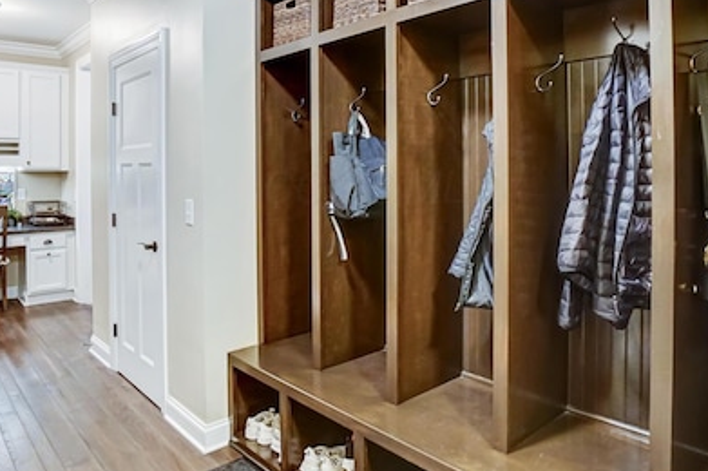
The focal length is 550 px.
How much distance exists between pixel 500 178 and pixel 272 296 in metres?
1.55

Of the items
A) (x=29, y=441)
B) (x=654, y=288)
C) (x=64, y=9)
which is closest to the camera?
(x=654, y=288)

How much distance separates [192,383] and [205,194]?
0.96 meters

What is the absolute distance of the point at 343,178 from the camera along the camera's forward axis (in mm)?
2363

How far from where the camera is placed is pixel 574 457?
175 centimetres

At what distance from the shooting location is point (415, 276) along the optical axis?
2156mm

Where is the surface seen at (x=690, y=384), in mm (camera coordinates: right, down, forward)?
(937, 411, 1517)

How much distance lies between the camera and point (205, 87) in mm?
2619

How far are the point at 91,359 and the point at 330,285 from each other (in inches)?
95.0

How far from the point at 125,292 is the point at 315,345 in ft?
5.61

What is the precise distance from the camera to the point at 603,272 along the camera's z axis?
1.63 m

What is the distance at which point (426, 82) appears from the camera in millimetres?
2118

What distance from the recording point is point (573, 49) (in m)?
1.90

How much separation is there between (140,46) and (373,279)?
1.95m

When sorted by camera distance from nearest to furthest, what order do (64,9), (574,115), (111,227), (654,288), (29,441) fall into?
1. (654,288)
2. (574,115)
3. (29,441)
4. (111,227)
5. (64,9)

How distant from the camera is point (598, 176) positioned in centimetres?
162

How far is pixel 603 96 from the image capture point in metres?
1.61

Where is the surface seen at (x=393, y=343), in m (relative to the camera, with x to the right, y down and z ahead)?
(0.16, 0.40, 2.13)

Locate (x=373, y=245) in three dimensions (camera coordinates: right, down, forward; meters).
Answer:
(0.10, 0.04, 2.69)

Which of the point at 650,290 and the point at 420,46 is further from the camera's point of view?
the point at 420,46

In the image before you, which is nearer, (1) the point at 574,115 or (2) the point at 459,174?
(1) the point at 574,115

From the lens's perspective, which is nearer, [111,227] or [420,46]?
[420,46]

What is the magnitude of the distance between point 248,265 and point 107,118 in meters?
1.72
